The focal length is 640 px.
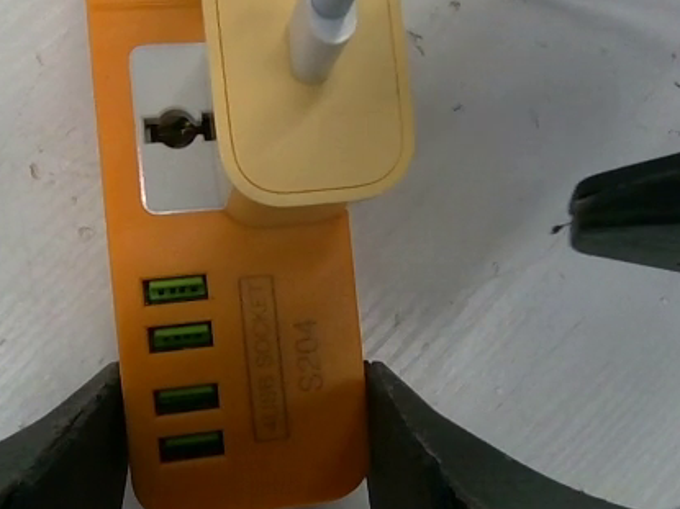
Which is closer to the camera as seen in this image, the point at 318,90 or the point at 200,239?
the point at 318,90

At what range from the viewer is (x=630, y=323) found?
0.181 m

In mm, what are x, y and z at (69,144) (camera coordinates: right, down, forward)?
(-65, -26, 148)

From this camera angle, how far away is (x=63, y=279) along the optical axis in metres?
0.147

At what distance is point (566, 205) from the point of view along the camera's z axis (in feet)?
0.583

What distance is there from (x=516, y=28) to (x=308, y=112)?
11.0 cm

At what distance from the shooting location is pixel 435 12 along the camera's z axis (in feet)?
0.564

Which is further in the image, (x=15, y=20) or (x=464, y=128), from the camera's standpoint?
(x=464, y=128)

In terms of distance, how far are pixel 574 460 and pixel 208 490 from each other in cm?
10.3

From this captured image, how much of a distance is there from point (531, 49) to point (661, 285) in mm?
74

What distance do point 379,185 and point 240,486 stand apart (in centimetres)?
7.0

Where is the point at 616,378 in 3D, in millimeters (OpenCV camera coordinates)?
(75, 34, 179)

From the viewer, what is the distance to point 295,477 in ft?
0.419

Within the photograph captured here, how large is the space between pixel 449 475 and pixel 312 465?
2.01 inches

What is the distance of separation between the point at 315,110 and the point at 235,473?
0.247ft

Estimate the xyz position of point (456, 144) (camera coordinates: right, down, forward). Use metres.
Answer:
(0.030, -0.029, 0.172)

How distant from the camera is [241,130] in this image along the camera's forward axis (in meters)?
0.087

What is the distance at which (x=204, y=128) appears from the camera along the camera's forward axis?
4.96 inches

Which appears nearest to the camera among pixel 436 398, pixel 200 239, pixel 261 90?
pixel 261 90

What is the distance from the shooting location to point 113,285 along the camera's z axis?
0.398 ft

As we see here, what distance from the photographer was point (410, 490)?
3.78 inches

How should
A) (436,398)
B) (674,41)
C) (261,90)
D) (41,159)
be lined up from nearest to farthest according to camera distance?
(261,90) → (41,159) → (436,398) → (674,41)

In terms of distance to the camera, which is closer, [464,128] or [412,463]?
[412,463]
